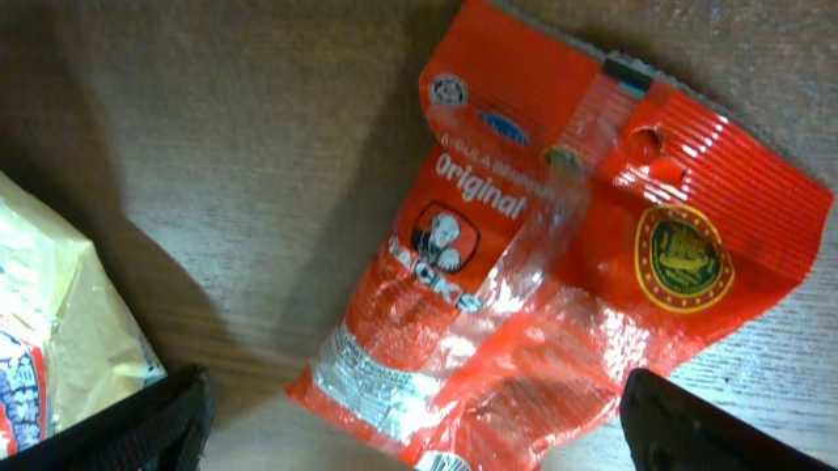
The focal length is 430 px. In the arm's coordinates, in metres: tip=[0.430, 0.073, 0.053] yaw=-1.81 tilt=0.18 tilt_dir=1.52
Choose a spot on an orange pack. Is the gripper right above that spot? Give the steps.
Orange pack: pixel (609, 224)
Where the gripper would land: (431, 318)
Error right in the image ≈ 0.042 m
Error up in the image ≈ 0.030 m
Image right, in the arm's axes = (cos(yaw), sin(yaw)) = (cos(-1.81), sin(-1.81)) = (-0.237, -0.972)
Image up, in the arm's axes = (-sin(yaw), cos(yaw)) = (0.972, -0.237)
Move = error right × image right + error up × image up = 0.042 × (-0.237, -0.972) + 0.030 × (0.972, -0.237) = (0.019, -0.048) m
New position = tip + move = (0.430, 0.073) + (0.019, -0.048) = (0.449, 0.025) m
Length of the move = √(0.019² + (-0.048)²) = 0.052 m
Lined up (within 0.02 m)? 0.052 ≥ 0.02, so no
